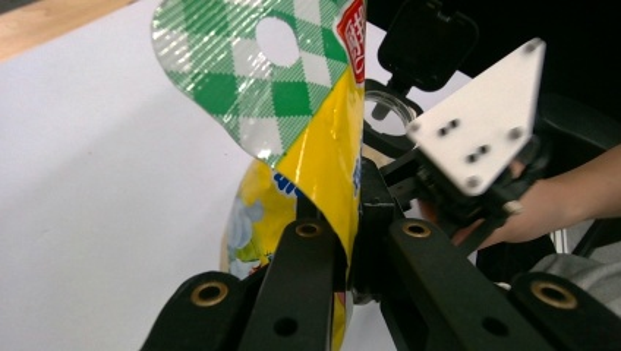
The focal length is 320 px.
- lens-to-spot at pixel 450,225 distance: 0.215 meters
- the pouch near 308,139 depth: 0.071 meters
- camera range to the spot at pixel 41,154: 0.267 meters
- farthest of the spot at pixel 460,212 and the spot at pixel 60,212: the spot at pixel 60,212
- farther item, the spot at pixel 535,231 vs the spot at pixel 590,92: the spot at pixel 590,92
